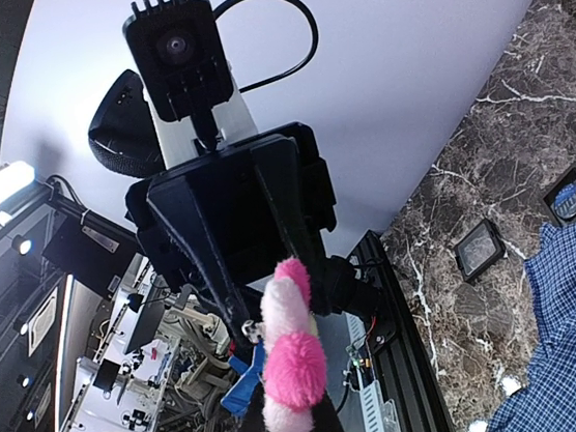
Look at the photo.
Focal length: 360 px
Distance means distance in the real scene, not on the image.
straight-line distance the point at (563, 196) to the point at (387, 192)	0.428 m
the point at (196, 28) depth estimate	0.122 m
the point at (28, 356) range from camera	3.834 m
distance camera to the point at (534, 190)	0.386 m
